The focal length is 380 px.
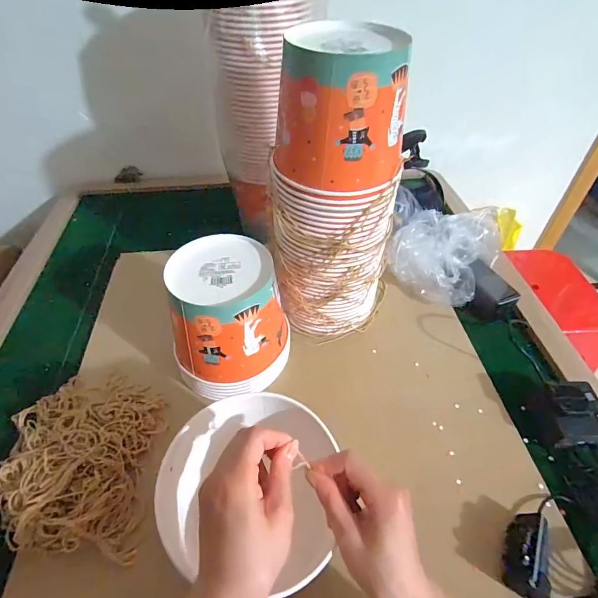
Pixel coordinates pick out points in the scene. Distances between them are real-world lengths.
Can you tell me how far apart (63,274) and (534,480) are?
81.9 centimetres

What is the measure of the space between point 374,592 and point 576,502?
1.057 feet

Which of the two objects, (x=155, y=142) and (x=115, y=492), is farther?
(x=155, y=142)

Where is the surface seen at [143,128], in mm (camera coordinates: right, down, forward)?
(-356, -390, 873)

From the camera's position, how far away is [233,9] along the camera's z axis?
50.8cm

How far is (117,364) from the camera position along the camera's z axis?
55.7cm

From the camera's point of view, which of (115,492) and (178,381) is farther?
(178,381)

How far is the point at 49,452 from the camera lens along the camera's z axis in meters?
0.431

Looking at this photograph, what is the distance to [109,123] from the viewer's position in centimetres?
85.8

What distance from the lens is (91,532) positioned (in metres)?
0.395

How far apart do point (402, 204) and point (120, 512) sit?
2.197 ft

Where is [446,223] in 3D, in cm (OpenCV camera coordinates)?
(26.5, -13.6, 68.6)

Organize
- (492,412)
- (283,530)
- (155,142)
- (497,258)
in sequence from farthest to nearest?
(155,142) → (497,258) → (492,412) → (283,530)

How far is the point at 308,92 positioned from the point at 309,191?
101mm

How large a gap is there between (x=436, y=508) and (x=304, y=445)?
0.166 metres

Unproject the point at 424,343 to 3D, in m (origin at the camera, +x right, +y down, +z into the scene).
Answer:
(0.199, 0.070, 0.601)

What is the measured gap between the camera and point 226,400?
38.5 centimetres

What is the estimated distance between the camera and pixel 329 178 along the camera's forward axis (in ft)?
1.389

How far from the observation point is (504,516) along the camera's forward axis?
0.426 metres

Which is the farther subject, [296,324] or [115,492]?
[296,324]

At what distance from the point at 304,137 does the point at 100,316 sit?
44.4 centimetres

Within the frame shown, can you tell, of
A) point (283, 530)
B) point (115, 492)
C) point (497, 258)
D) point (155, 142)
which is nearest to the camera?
point (283, 530)

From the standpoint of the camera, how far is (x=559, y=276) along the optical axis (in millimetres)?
946
